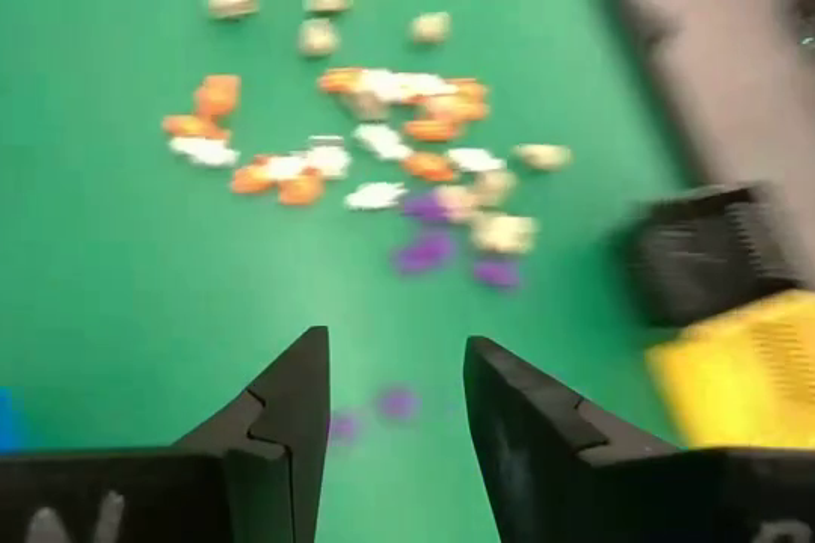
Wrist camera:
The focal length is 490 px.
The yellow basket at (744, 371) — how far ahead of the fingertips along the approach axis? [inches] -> 10.1
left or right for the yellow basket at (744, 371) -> right
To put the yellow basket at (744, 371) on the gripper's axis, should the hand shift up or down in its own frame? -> down
